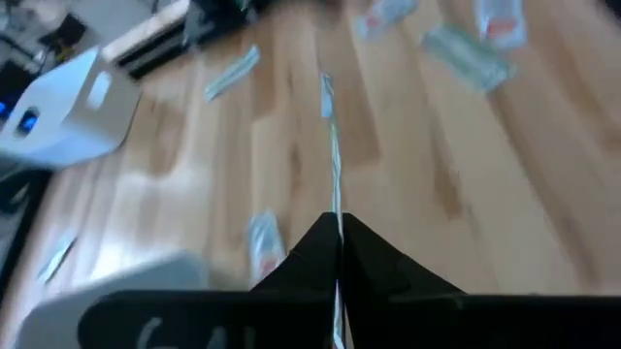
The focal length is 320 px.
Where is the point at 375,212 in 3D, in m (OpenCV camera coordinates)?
(0.049, 0.028, 0.247)

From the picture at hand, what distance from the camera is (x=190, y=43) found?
480 mm

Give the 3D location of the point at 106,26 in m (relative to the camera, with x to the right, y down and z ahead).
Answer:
(-2.135, -1.555, 3.212)

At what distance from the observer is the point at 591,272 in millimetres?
174

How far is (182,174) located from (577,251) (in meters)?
0.37

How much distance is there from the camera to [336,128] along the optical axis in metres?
0.30

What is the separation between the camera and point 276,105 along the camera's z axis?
0.35 metres

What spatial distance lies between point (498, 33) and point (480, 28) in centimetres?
1.7

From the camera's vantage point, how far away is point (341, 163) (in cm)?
28.1

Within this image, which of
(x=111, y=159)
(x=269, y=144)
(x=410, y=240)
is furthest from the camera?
(x=111, y=159)

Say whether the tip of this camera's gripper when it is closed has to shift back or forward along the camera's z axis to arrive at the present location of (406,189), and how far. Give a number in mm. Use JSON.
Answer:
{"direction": "forward", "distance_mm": 134}

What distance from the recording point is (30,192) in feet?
1.67

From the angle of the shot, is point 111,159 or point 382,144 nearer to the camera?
point 382,144

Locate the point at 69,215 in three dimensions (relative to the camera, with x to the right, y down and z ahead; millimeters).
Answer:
(-356, 56, 454)

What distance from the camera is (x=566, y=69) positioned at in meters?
0.23

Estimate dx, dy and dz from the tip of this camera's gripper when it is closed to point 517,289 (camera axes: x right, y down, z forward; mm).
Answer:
(112, 48, 76)

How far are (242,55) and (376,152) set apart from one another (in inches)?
10.48

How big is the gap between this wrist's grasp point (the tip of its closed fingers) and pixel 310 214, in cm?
16.4

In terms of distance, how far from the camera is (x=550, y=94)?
0.741 ft

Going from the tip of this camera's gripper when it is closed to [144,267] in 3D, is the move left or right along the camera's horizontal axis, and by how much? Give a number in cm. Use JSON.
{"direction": "left", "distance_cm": 13.1}

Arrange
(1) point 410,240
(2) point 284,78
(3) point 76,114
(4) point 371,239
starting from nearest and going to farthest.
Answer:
(4) point 371,239 → (1) point 410,240 → (2) point 284,78 → (3) point 76,114

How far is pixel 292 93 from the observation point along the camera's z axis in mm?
352

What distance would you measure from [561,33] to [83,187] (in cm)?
59.9

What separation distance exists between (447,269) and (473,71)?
16.6 centimetres

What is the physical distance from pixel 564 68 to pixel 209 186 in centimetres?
33.5

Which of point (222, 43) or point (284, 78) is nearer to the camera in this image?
point (284, 78)

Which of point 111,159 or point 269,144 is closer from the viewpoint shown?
point 269,144
